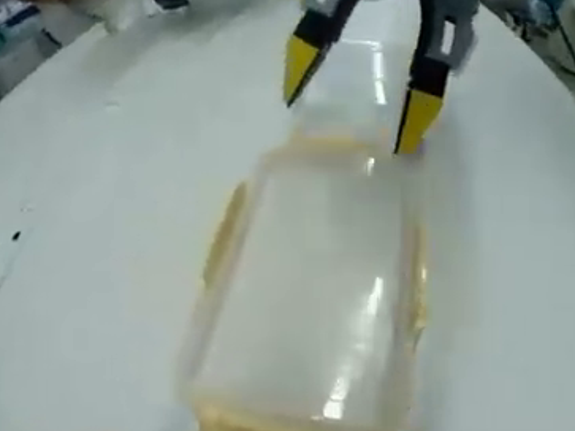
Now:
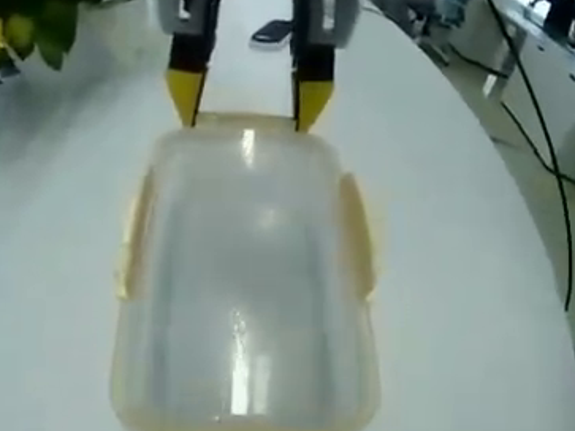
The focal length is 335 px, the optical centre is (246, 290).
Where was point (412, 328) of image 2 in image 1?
[466, 93]
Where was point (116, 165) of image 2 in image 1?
[270, 30]
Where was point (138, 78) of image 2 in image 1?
[275, 6]
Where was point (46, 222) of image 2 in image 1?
[221, 48]
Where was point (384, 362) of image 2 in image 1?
[448, 98]
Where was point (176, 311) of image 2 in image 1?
hidden
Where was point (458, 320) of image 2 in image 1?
[501, 100]
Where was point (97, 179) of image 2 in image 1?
[257, 35]
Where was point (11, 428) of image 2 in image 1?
[176, 117]
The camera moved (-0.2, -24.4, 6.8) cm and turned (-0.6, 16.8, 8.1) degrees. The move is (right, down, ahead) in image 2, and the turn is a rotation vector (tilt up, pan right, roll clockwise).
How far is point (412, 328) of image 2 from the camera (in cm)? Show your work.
Match in image 1: (466, 93)
Lens distortion: too large to triangulate
Estimated depth ≈ 20.6 cm
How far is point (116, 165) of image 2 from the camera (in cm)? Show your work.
Match in image 1: (270, 30)
Lens distortion: too large to triangulate
Estimated depth ≈ 27.5 cm
